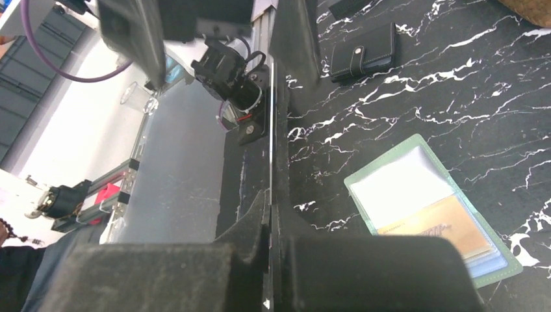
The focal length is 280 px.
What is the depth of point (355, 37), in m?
0.46
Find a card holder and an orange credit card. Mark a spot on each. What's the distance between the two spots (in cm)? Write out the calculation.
Card holder: pixel (362, 55), depth ≈ 43.0 cm
Orange credit card: pixel (442, 220), depth ≈ 27.6 cm
Offset across the image ≈ 22.2 cm
Depth offset = 43.0 − 27.6 = 15.4 cm
Straight-line distance = √(offset across the image² + depth offset²) = √(22.2² + 15.4²) = 27.0 cm
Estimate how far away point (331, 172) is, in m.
0.40
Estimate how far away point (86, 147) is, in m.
1.98
